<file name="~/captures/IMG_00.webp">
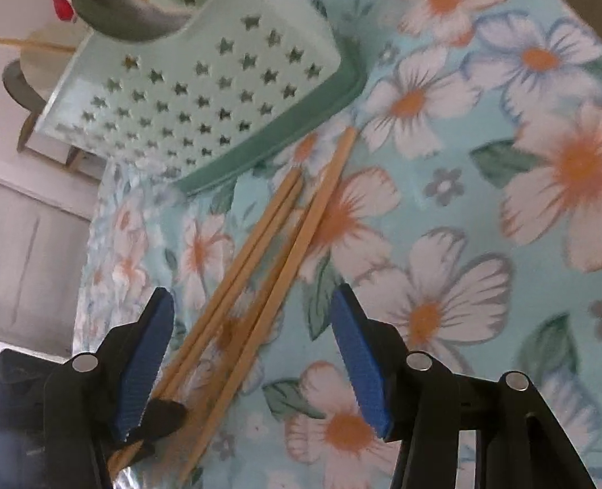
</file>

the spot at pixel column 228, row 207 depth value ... 23.6 centimetres.
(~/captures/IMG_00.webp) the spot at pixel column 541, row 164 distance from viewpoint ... 11.2 centimetres.
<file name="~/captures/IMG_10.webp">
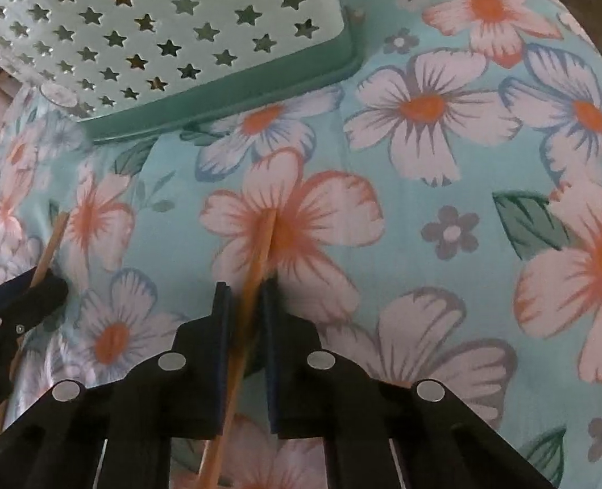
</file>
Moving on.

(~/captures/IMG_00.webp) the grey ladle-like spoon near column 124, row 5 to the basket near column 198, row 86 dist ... 6.9 centimetres.
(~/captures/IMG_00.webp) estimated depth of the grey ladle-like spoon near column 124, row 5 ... 10.3 centimetres.
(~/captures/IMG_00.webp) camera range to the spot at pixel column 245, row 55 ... 15.8 centimetres.
